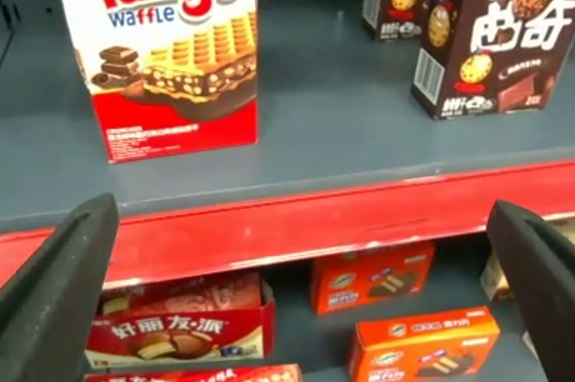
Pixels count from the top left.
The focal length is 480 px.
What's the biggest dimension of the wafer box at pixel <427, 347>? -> about 17.6 cm
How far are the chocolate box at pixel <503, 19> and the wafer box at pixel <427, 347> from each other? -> about 38.9 cm
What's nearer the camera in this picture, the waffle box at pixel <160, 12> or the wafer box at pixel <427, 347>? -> the waffle box
